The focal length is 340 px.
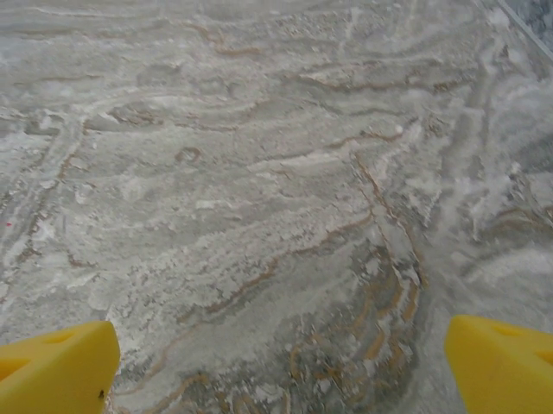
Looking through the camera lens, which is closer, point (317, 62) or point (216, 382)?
point (216, 382)

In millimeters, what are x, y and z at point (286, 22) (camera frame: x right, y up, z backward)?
(6, 137, -248)

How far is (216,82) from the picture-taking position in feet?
0.737

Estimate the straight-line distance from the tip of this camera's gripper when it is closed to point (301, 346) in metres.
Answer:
0.058

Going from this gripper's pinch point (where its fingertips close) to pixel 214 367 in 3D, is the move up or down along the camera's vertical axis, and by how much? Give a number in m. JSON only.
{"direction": "down", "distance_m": 0.033}

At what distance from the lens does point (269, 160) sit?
19.2 cm

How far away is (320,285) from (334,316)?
0.015 meters

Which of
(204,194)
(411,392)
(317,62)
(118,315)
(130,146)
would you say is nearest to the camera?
(411,392)

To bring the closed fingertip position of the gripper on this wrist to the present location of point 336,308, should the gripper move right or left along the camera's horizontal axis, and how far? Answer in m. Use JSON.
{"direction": "right", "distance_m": 0.025}

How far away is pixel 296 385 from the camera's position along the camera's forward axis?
138 millimetres

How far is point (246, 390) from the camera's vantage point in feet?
0.455

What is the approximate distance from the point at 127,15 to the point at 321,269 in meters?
0.256

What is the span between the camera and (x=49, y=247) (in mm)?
176

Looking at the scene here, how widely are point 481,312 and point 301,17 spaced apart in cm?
22.7

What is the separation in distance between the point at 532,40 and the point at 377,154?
0.143 m

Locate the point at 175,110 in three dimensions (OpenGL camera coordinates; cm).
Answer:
(-6.5, 6.2, -21.5)

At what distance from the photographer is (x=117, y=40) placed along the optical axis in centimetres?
25.5

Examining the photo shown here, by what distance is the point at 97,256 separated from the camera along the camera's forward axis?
17.2cm

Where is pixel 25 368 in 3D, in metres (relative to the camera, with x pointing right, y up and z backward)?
(-0.050, -0.032, -0.066)

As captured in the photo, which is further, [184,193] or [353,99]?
[353,99]

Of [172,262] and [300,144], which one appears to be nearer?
[172,262]

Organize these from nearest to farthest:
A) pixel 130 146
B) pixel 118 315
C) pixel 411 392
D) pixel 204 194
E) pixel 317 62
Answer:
pixel 411 392 → pixel 118 315 → pixel 204 194 → pixel 130 146 → pixel 317 62

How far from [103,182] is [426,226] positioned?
178 mm

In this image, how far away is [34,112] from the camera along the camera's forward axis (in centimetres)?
22.4

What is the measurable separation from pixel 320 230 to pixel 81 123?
16.9 centimetres

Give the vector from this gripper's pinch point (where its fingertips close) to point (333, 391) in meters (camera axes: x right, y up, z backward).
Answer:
(0.021, -0.039, -0.043)

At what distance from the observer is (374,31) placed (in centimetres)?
23.7
